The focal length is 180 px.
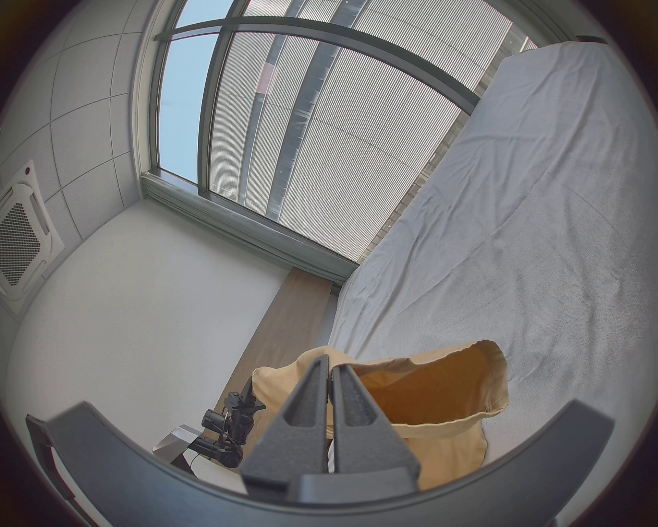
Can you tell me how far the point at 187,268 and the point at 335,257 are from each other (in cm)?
123.7

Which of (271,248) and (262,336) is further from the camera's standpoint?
(271,248)

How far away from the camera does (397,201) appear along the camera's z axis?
110.9 centimetres

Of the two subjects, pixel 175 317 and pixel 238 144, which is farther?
pixel 238 144

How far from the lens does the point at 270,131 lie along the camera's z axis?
3.382 ft

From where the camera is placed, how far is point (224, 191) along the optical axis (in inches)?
57.45

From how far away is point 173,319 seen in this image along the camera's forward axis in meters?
0.951

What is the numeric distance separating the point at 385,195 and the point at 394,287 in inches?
27.66

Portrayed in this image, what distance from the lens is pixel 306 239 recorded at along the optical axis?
1526 millimetres

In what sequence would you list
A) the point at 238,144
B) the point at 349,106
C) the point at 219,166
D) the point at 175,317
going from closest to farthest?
the point at 349,106 → the point at 175,317 → the point at 238,144 → the point at 219,166

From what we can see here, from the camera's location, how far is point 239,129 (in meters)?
1.057

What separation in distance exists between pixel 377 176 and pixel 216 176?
1.415m

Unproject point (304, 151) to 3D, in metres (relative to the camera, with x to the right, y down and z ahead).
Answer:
(-0.161, -0.761, 1.073)

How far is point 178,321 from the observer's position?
960 millimetres

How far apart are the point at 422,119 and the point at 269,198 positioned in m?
1.237

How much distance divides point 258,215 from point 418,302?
147.1cm

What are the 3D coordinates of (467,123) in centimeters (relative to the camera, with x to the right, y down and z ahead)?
(67.7, -68.2, 57.8)

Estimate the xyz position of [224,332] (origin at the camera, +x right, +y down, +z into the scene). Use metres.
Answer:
(-0.695, 0.460, 1.043)

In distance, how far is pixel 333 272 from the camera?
4.898ft

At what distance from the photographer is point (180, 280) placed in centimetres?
114.6

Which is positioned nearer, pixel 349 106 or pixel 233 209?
pixel 349 106

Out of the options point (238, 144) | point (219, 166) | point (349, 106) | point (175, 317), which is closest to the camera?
point (349, 106)

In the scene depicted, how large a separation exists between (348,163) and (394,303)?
90.2cm
